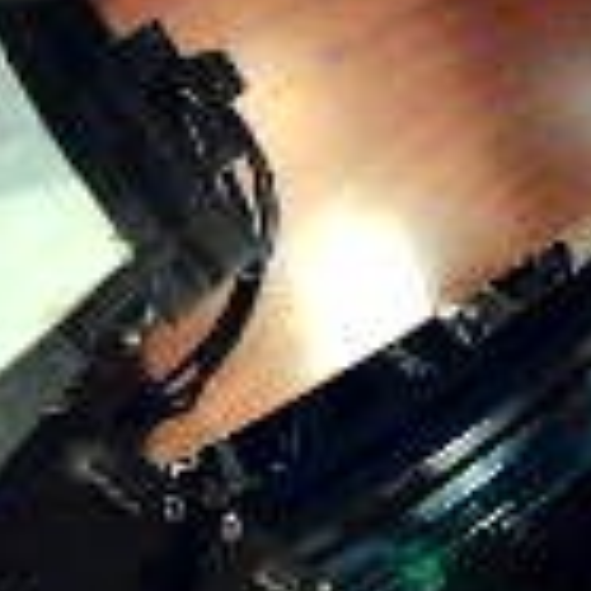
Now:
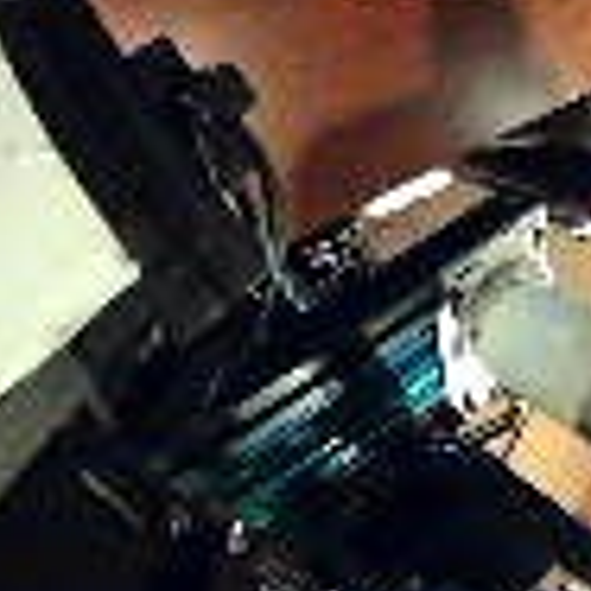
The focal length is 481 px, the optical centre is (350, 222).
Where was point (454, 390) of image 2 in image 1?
out of view
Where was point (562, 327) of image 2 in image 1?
out of view
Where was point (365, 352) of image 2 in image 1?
[576, 377]
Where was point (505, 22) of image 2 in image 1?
out of view
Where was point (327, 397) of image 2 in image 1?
[532, 434]
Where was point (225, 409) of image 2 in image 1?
[417, 462]
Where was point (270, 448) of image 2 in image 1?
[460, 502]
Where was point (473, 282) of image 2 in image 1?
out of view
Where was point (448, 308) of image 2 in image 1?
out of view
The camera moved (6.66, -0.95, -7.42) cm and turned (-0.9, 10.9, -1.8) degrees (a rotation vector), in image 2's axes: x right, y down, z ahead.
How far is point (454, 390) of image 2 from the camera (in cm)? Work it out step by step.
In image 1: out of view, so can't triangulate
Estimated depth ~ 41.6 cm
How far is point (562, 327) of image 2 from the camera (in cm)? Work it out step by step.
In image 1: out of view, so can't triangulate
Estimated depth ~ 34.0 cm
